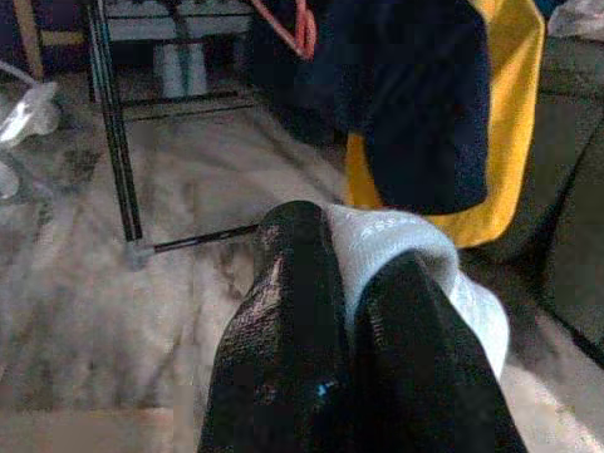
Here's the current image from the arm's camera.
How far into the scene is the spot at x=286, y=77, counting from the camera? About 673 millimeters from the camera.
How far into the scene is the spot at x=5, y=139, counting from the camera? About 1092 millimeters from the camera.
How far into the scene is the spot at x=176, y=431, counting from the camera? About 817 millimeters from the camera.
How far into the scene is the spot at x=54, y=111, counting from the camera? About 1262 millimeters from the camera.
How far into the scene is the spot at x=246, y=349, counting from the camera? About 62 millimeters from the camera.
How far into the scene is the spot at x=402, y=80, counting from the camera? About 591 millimeters from the camera.
